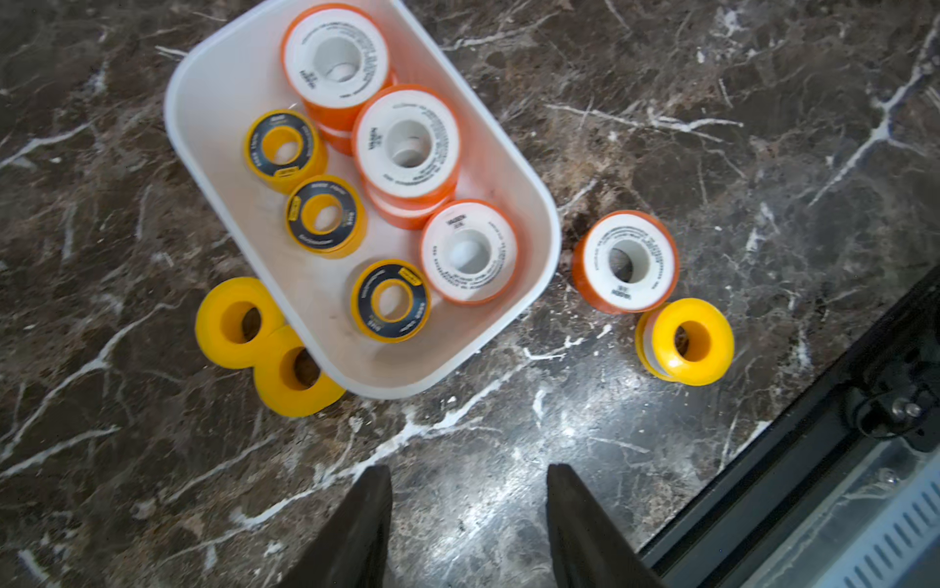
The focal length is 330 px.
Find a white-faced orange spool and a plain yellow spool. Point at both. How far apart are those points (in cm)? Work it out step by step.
White-faced orange spool: at (631, 233), depth ≈ 24.5 cm
Plain yellow spool: at (295, 401), depth ≈ 21.7 cm
Gap in the image plane ≈ 25.8 cm
Depth gap = 24.5 - 21.7 = 2.8 cm
Straight-line distance = √(gap in the image plane² + depth gap²) = √(25.8² + 2.8²) = 26.0 cm
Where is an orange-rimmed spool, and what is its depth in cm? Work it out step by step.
Pixel: (334, 39)
Edges: (295, 90), (382, 35)
Span in the image = √((382 - 295)² + (90 - 35)²) = 103 px
Real span ≈ 6.9 cm
Distance = focal length · real span / span in the image = 330 · 6.9 / 103 = 22.1 cm
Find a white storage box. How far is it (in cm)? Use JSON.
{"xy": [226, 84], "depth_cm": 22.4}
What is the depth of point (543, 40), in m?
0.290
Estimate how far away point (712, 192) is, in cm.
27.8
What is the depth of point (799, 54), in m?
0.300
